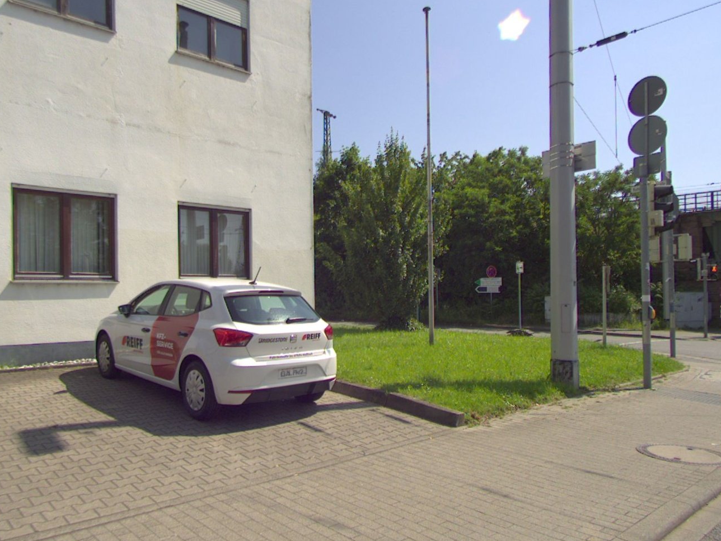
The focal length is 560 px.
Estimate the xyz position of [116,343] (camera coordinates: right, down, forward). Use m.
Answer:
(-3.30, 0.94, 7.14)

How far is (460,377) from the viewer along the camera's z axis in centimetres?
793

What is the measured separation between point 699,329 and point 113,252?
87.9 ft

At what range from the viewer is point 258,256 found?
11454 millimetres

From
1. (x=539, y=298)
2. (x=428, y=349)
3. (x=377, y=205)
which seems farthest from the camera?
(x=539, y=298)

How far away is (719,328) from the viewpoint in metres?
28.1

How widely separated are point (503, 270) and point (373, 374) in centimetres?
2417

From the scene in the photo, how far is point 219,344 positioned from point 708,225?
33549mm

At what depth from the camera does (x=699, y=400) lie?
8216mm

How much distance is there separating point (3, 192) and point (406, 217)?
1210cm

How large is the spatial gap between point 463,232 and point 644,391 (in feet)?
74.6

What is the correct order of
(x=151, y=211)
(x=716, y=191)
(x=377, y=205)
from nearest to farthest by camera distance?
(x=151, y=211) → (x=377, y=205) → (x=716, y=191)

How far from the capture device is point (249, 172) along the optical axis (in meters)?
11.4

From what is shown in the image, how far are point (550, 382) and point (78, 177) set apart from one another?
7996 millimetres

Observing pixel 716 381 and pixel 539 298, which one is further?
pixel 539 298

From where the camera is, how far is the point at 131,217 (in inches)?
373

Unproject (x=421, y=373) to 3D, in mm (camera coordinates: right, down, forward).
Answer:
(841, 1398, 7989)

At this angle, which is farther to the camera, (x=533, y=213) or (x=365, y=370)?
(x=533, y=213)

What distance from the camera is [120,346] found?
7.10 meters

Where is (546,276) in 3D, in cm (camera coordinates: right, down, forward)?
(944, 32, 3010)

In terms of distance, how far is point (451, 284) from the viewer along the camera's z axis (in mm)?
31652

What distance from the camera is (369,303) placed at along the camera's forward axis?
17.2 m
